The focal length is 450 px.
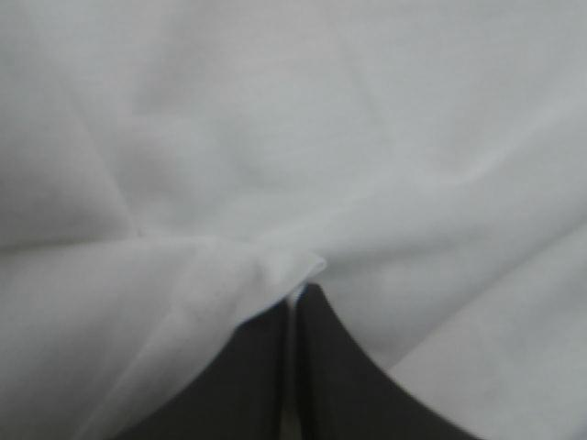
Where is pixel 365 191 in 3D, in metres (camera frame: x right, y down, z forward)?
(0.019, -0.002, 0.116)

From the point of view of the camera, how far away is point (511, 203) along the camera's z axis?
0.394 ft

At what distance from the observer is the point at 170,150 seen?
0.353 ft

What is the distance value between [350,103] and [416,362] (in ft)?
0.235

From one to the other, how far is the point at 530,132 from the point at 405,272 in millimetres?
51

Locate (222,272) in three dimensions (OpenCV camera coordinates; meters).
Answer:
(-0.016, 0.018, 0.110)

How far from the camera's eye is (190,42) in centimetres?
10.4

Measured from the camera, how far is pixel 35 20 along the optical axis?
0.100 metres

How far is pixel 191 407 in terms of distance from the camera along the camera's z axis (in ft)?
0.215

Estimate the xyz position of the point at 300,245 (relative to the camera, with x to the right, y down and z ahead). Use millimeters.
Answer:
(3, 12, 113)

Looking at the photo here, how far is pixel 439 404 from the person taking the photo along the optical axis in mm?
125

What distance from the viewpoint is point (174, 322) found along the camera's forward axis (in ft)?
0.349

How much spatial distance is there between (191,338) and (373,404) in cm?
5.3

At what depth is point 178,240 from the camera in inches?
4.36

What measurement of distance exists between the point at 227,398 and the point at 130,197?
58 mm

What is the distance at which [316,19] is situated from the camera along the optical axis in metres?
0.110

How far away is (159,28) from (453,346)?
0.110 meters

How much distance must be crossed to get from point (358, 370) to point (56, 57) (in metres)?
0.091
